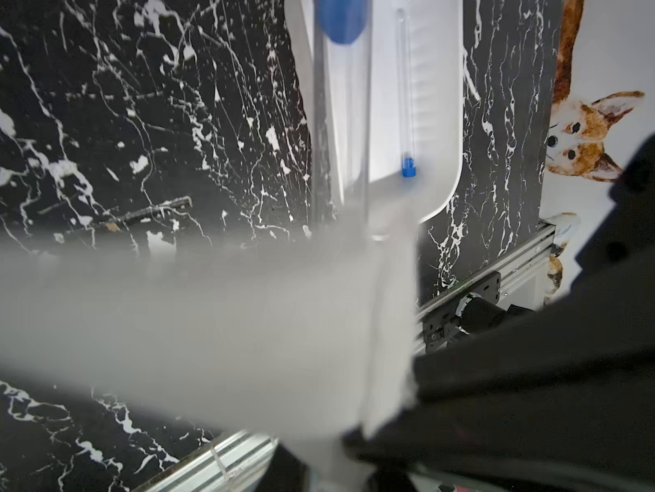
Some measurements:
What's the distance from my viewpoint to pixel [125, 161]?
21.9 cm
What's the length of the vector from pixel [156, 254] to pixel [446, 145]?
31.3 cm
which one is more distant pixel [640, 62] or pixel [96, 405]
pixel [640, 62]
Compute the depth of pixel [446, 145] in camera coordinates.
30.7 cm
Quick check: how far is pixel [149, 199] from pixel [96, 405]?
18.6 cm
What is the distance between pixel [640, 62] and pixel [184, 196], measured point to point?
69.6 cm
quick q: pixel [156, 254] under 40 cm from the cam?
yes
